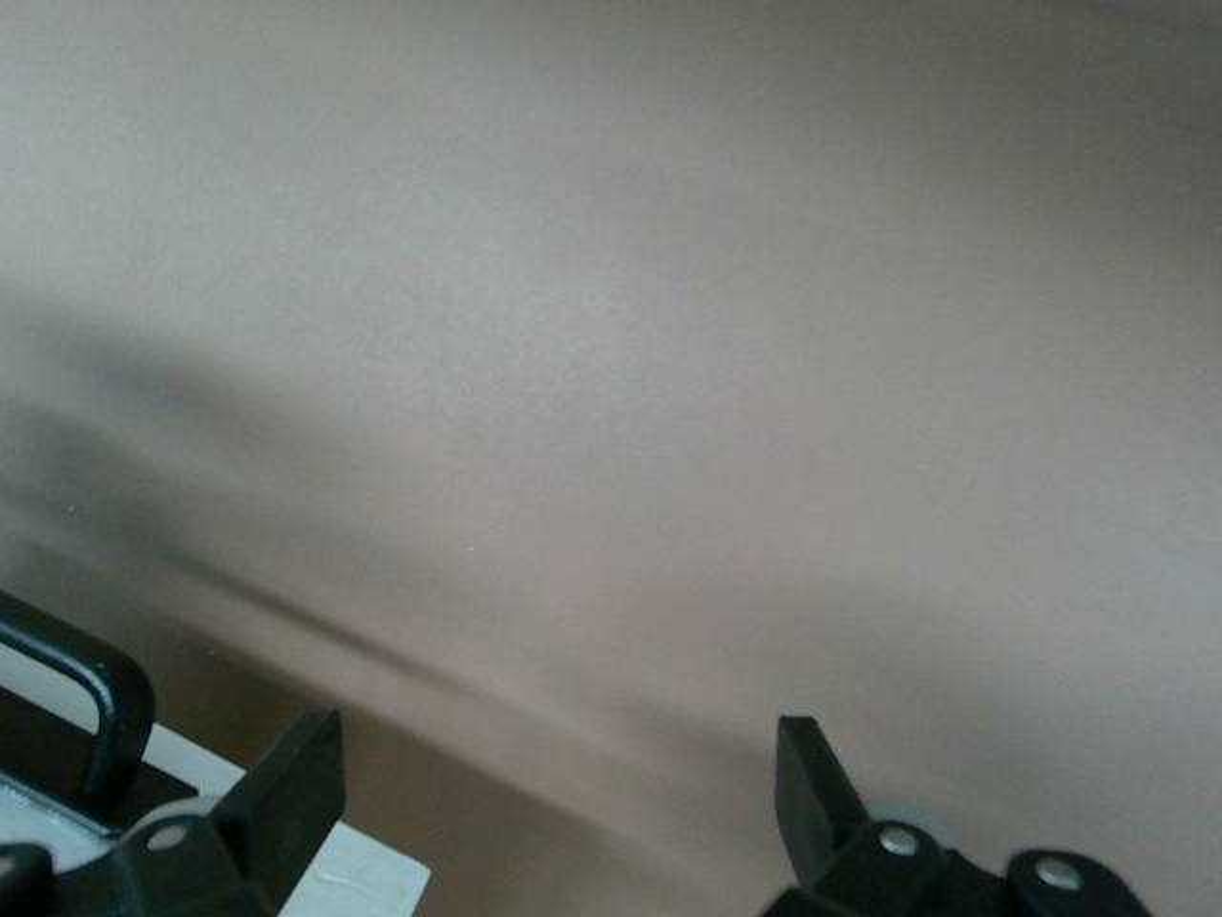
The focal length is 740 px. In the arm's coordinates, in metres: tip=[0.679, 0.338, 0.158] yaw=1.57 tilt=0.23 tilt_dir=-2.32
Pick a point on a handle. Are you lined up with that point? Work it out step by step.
Handle: pixel (107, 673)
Going straight down, the gripper lands at: (649, 615)
Offset right in the image: about -0.129 m
Offset up in the image: about 0.006 m (measured in the arm's xy plane; from this camera angle, the point appears below the landing spot)
Image right, in the arm's axes = (cos(yaw), sin(yaw)) = (cos(1.57), sin(1.57)) = (0.001, 1.000)
Image up, in the arm's axes = (-sin(yaw), cos(yaw)) = (-1.000, 0.001)
Move = offset right * image right + offset up * image up = -0.129 * (0.001, 1.000) + 0.006 * (-1.000, 0.001) = (-0.006, -0.129) m
Target = tip + move = (0.679, 0.338) + (-0.006, -0.129) = (0.673, 0.209) m
Distance to move = sqrt((-0.006)^2 + (-0.129)^2) = 0.129 m
Lined up (within 0.02 m)? 0.129 >= 0.02, so no
